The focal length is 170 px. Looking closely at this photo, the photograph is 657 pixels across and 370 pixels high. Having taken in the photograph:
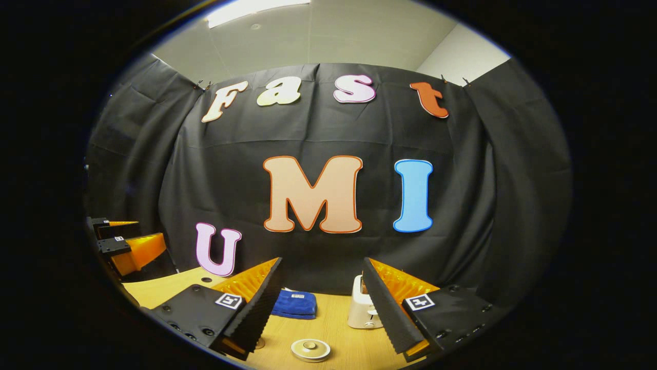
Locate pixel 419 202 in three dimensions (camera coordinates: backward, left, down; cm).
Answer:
(-56.4, -34.2, 5.6)

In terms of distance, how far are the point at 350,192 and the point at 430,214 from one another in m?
0.334

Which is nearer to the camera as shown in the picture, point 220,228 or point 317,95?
point 220,228

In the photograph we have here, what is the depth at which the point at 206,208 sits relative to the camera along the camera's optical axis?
583 millimetres

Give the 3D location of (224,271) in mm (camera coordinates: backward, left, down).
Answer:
(-547, 475, 416)

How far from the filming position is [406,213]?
56.7 cm

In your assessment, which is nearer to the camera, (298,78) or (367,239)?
(367,239)

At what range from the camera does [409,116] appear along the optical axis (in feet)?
2.053

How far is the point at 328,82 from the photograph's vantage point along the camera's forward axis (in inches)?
27.75

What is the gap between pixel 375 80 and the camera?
2.263ft

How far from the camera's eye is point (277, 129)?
64.6cm

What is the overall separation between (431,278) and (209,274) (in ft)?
3.320

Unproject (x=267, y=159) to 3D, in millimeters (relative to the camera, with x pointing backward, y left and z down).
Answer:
(-617, 250, -137)

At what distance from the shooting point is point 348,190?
593 millimetres

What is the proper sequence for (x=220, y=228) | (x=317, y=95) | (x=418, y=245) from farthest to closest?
(x=317, y=95) > (x=220, y=228) > (x=418, y=245)

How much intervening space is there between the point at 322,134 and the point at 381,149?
248 millimetres

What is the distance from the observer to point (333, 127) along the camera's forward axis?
63.9 cm

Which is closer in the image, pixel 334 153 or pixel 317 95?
pixel 334 153

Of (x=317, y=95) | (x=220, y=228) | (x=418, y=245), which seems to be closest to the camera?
(x=418, y=245)

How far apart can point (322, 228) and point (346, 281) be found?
11.14 inches

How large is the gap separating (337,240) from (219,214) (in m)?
0.519

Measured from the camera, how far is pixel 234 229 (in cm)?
60.5

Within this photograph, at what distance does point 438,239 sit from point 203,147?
1.127 m
